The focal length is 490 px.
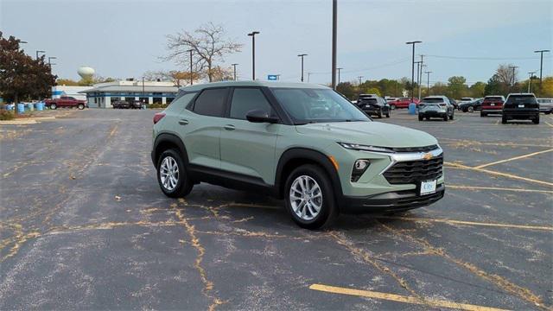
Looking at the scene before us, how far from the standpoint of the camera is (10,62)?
1531 inches

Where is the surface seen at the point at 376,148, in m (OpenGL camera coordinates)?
(1.06, 0.08, -5.24)

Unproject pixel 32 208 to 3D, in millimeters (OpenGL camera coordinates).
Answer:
(-3384, -737, -6828)

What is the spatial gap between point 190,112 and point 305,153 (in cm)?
247

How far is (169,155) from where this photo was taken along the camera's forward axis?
760cm

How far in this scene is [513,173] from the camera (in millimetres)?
10125

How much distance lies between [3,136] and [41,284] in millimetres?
18047

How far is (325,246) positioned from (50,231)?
3.18 m

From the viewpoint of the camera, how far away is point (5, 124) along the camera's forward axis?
2723cm

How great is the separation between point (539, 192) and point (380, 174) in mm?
4427

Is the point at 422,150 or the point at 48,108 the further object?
the point at 48,108

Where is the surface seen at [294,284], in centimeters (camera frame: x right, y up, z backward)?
(15, -108, -412)

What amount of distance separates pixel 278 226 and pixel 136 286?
7.29ft

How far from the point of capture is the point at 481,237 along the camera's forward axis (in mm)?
5562

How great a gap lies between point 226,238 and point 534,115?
1034 inches

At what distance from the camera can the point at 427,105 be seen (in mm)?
32188

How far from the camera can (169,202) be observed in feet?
24.0

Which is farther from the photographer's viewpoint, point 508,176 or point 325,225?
point 508,176

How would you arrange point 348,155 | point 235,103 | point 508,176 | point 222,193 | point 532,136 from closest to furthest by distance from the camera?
point 348,155 < point 235,103 < point 222,193 < point 508,176 < point 532,136

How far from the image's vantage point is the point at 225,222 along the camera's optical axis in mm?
6148

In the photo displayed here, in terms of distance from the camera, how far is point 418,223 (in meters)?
6.15

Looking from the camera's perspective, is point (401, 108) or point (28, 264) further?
point (401, 108)

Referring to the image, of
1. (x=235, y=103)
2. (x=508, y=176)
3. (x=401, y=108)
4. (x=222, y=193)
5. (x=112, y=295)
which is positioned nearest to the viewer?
(x=112, y=295)
